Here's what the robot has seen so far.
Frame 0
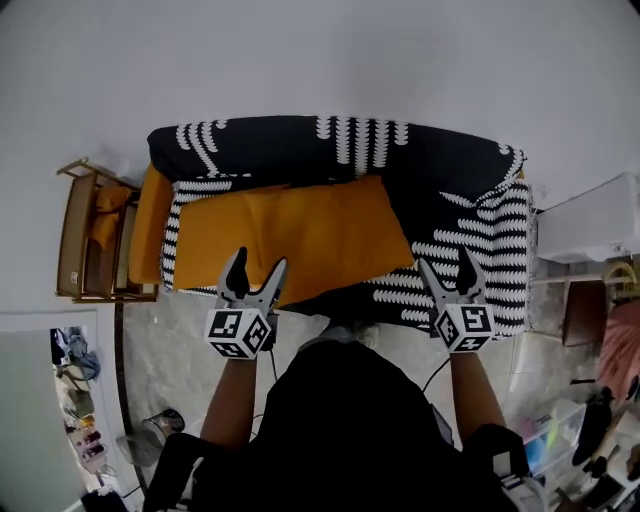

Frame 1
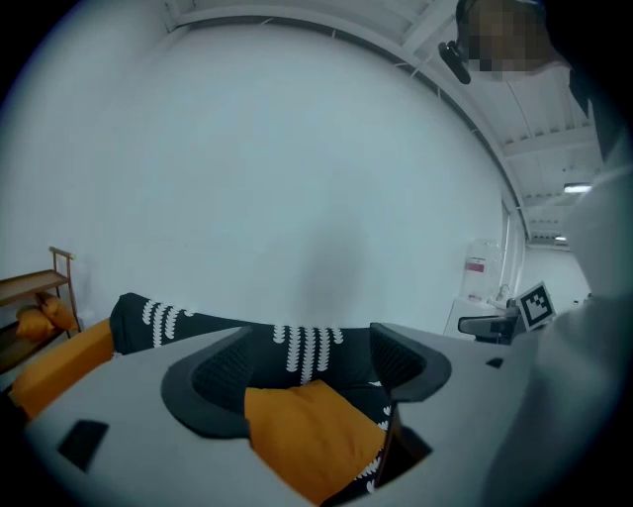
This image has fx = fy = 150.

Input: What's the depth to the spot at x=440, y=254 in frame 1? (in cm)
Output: 75.8 cm
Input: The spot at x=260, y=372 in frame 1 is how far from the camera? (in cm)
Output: 48.0 cm
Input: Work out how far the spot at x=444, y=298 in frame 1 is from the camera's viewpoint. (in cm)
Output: 80.5 cm
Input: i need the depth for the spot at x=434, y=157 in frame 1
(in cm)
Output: 70.7 cm
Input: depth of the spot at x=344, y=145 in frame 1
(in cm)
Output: 57.5 cm
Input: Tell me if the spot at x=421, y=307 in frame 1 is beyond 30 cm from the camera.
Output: Yes
